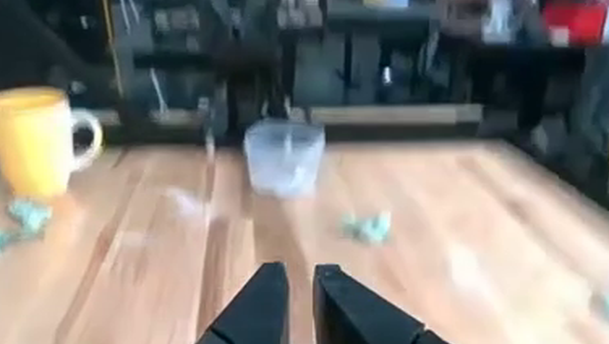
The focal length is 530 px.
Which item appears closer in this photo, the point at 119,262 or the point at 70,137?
the point at 119,262

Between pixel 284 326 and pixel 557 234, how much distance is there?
1.682 ft

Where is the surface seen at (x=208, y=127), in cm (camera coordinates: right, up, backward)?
(-13.8, 6.3, -74.2)

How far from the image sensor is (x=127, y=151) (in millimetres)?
708

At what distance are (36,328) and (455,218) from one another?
0.40 meters

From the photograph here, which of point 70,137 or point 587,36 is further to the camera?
point 587,36

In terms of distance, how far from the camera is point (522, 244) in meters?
0.51

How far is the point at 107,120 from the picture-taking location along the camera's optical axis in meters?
0.75

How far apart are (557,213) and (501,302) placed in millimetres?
202

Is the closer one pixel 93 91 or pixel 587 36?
pixel 93 91

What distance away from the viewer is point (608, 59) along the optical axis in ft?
7.90

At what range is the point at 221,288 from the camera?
1.363ft

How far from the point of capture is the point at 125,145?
0.73 m

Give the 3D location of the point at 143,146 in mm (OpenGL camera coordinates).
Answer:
(-228, 35, -724)

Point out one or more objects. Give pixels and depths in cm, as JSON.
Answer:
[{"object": "cup", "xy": [31, 143], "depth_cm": 51.9}]

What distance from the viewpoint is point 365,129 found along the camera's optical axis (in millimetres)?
794

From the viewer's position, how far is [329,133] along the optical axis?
2.522 feet

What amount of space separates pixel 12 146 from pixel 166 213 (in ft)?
0.57
